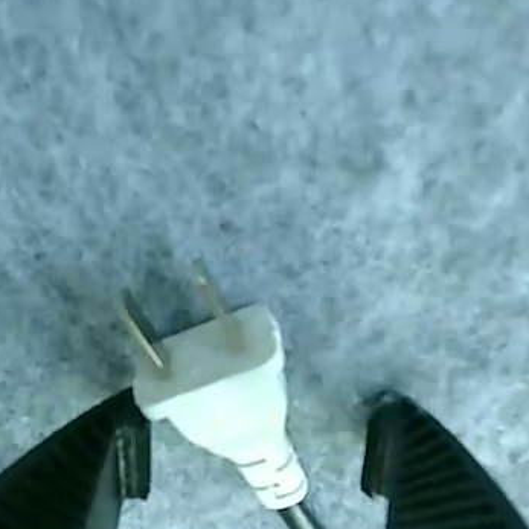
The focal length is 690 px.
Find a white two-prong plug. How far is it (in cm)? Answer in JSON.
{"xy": [211, 378], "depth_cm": 10.6}
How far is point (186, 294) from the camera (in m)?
0.11
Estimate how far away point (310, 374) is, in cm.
11.5
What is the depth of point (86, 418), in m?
0.11
